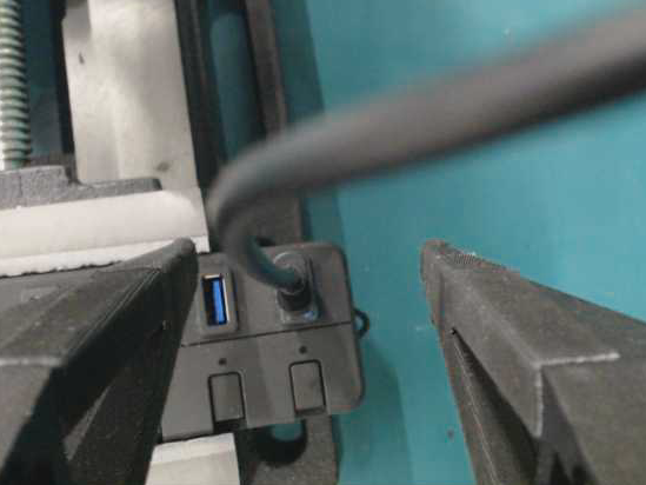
The z-distance from the camera to the spot at pixel 195,42 is 251 millimetres.
The scene depth at the spot at pixel 392,446 is 250 millimetres.
distance from the spot at pixel 6,138 to the spot at pixel 392,446 is roughly 150 millimetres
The spot at pixel 610,151 is at a depth of 279 millimetres.
